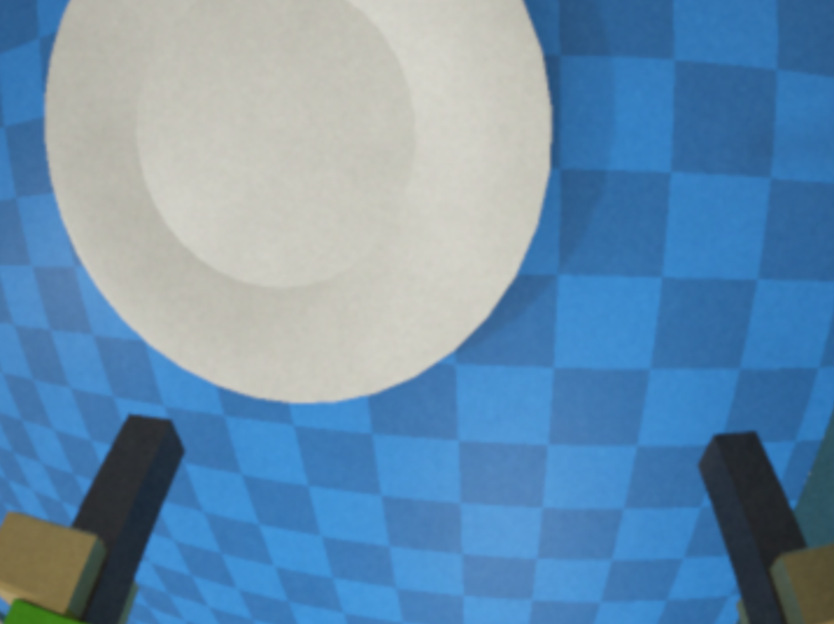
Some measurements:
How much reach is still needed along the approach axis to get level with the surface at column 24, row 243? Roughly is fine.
approximately 14 cm
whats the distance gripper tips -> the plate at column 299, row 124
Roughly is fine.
approximately 13 cm
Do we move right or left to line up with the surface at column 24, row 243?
left
